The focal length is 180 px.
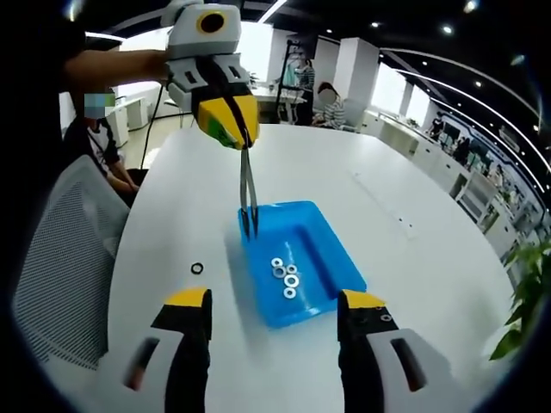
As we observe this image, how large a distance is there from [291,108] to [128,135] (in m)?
3.232

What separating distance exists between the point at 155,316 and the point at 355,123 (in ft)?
8.834

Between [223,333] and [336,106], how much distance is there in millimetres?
2296

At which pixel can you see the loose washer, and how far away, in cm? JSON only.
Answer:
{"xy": [198, 268], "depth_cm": 23.1}

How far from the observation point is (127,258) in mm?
211

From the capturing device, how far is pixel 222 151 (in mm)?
518

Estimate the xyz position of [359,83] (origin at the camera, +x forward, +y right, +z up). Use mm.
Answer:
(3075, 1884, 2901)

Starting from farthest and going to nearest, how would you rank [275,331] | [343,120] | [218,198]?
[343,120] > [218,198] > [275,331]

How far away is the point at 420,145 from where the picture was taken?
1.822m

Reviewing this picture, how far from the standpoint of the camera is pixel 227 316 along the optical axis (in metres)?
0.188

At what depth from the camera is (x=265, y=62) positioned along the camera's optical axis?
304.5cm

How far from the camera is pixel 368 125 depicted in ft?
8.910

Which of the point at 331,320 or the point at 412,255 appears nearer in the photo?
the point at 331,320

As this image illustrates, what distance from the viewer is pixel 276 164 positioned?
0.487m

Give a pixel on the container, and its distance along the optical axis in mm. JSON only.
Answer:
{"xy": [310, 232], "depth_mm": 294}

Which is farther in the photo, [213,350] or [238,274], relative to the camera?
[238,274]

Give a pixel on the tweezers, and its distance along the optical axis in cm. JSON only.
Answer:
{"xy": [244, 185], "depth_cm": 15.1}

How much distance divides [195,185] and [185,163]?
117 millimetres

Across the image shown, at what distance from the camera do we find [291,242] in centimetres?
28.8

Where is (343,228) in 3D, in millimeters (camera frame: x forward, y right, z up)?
(331, 129, -34)
